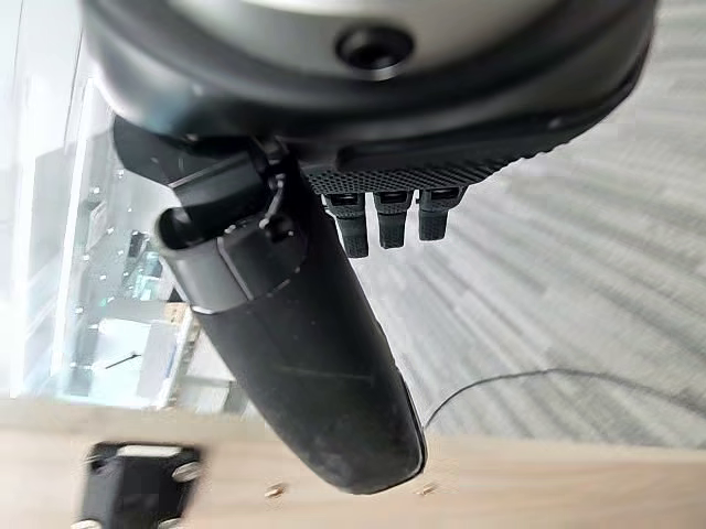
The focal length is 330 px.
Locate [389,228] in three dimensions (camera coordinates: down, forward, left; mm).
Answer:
(-22, 161, -18)

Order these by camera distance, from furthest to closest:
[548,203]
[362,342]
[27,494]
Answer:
[548,203] → [27,494] → [362,342]

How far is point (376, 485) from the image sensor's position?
0.279 feet

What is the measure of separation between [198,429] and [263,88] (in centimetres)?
13.8

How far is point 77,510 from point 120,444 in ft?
0.110

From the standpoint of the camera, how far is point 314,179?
7.5cm

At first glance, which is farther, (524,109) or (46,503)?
(46,503)

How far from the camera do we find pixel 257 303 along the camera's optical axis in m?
0.058

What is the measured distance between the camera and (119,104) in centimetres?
5.1

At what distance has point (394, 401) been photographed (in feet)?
0.255

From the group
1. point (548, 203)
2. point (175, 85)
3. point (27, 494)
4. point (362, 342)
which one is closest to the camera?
point (175, 85)

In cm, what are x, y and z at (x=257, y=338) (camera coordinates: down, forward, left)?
(1.2, 6.1, 1.7)

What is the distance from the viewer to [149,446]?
0.126m

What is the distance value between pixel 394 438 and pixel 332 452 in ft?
0.050

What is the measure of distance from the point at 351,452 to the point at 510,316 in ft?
3.014

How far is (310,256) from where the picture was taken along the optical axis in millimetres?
59

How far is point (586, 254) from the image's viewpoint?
2.561 feet

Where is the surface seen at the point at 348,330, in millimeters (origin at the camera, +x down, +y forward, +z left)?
(11, 66, 1)

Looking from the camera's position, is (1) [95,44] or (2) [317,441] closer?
(1) [95,44]

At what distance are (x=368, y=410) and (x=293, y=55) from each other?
0.067 metres

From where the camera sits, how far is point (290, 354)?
0.206ft

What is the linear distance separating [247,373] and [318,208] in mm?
34
